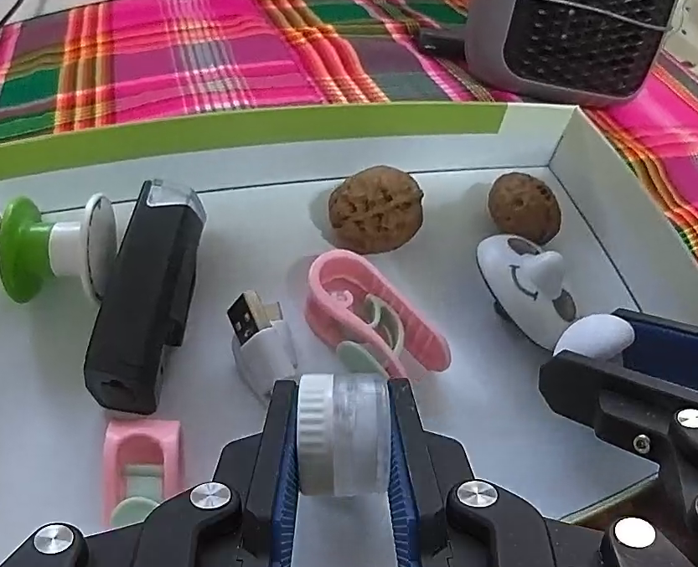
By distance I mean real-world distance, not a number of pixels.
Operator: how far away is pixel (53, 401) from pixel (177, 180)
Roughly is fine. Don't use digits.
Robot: four inches
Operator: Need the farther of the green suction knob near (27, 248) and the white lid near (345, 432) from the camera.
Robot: the green suction knob
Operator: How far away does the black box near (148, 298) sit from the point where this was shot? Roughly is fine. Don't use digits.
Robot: five inches
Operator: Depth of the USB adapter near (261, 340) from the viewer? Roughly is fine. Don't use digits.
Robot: five inches
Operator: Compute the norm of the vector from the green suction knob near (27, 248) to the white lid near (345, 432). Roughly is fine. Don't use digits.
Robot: four inches
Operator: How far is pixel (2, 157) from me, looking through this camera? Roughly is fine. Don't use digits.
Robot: six inches
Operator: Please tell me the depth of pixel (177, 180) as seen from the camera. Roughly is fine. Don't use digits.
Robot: seven inches
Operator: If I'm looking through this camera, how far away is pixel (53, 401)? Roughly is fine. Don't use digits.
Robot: five inches
